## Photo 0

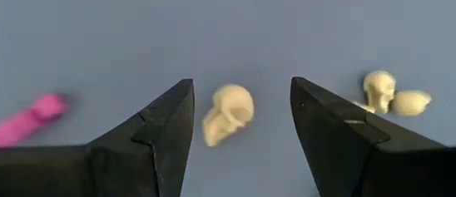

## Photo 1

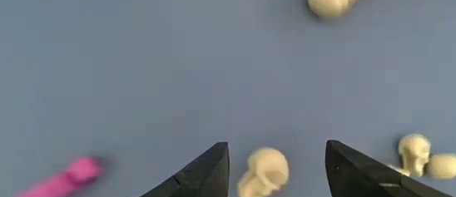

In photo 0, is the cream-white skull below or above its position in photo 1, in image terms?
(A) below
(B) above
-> B
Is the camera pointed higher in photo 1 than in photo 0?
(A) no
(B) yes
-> B
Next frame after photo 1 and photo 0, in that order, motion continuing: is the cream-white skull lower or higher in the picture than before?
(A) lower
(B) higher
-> B
